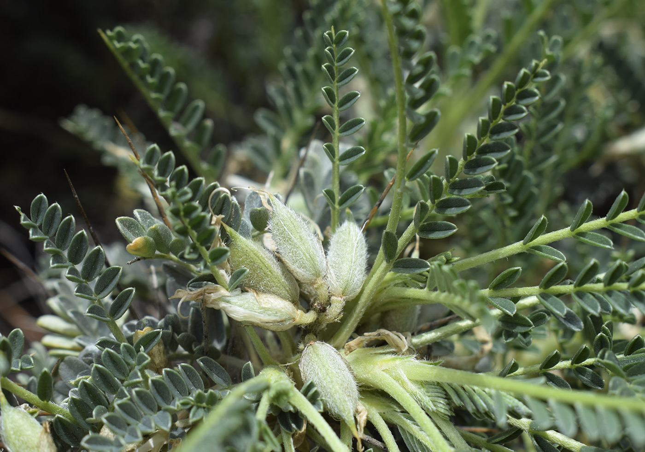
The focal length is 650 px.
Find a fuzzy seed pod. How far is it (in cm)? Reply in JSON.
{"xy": [251, 308], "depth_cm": 10.0}
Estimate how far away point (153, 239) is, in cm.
10.5
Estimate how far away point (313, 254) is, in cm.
10.7
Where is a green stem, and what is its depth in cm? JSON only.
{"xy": [335, 147], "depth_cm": 10.8}
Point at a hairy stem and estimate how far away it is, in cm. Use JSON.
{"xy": [464, 325], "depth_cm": 10.9}
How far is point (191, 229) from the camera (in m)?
0.096
